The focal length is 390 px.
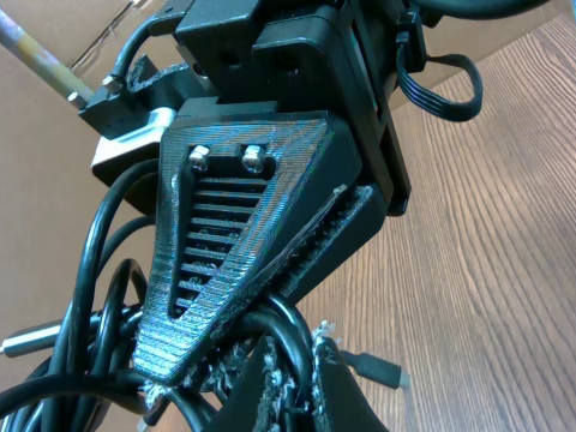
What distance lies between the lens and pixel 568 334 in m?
0.33

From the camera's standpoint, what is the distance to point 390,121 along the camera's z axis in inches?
5.11

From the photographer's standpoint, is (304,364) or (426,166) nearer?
(304,364)

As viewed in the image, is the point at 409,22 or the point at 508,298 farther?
the point at 508,298

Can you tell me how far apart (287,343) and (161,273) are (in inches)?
1.64

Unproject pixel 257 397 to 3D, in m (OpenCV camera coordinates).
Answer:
(-0.005, 0.030, 0.064)

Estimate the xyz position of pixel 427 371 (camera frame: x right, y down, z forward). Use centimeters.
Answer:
(14.6, 16.2, 39.8)

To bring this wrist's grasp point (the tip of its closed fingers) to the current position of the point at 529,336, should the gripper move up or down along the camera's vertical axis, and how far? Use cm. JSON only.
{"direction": "down", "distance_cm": 8.0}

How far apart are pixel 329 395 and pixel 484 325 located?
387 mm

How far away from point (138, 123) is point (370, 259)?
44.6 centimetres

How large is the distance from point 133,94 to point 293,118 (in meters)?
0.08

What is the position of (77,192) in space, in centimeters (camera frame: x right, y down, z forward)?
(-37.4, -4.2, 70.9)

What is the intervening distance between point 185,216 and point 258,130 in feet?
0.11

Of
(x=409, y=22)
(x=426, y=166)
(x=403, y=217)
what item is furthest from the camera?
(x=426, y=166)

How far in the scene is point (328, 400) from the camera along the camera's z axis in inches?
2.46

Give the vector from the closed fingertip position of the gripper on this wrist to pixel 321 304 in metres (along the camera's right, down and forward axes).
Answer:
(0.045, 0.094, 0.471)

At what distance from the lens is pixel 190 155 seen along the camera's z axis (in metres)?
0.12

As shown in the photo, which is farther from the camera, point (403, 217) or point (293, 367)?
point (403, 217)

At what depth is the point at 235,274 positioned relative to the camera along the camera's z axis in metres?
0.10

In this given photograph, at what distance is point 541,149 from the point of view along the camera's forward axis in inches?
18.69

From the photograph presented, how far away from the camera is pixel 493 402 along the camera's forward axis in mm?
340

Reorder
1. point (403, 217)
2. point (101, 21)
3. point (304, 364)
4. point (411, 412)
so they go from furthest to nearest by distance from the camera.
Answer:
point (101, 21), point (403, 217), point (411, 412), point (304, 364)

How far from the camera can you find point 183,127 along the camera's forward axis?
0.12 meters

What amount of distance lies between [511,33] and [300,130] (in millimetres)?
723

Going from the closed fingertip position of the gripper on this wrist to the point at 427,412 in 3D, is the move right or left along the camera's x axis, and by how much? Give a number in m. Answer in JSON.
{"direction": "right", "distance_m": 0.133}

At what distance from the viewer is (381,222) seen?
0.12m

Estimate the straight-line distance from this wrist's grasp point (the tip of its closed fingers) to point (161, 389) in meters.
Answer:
0.04
